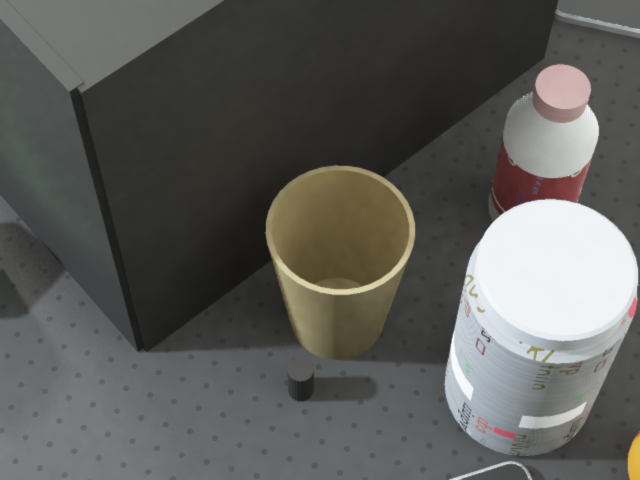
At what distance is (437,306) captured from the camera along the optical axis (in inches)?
31.78

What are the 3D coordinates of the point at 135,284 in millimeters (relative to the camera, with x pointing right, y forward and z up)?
(-99, 722, -24)

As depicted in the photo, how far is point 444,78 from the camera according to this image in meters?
0.812

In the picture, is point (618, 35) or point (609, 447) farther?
point (618, 35)

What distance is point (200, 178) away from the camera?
69.0 cm

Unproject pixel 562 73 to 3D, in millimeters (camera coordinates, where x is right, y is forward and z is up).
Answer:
(133, 737, 91)

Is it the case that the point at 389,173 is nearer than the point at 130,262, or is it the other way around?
the point at 130,262

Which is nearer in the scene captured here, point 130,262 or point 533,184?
point 130,262

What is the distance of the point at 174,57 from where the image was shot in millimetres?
597

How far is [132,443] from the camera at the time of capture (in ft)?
2.503

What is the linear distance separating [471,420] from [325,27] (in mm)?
232

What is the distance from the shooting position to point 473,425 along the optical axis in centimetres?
74.6

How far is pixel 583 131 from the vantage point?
74.8 centimetres

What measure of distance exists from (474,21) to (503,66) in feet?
0.272

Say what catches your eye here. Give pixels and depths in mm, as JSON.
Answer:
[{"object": "bottle", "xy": [545, 142], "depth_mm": 746}, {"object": "cap", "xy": [300, 379], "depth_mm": 752}]

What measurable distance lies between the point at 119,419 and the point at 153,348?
4.8 cm

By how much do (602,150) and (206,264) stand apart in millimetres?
274

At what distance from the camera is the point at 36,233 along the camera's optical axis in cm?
82.4
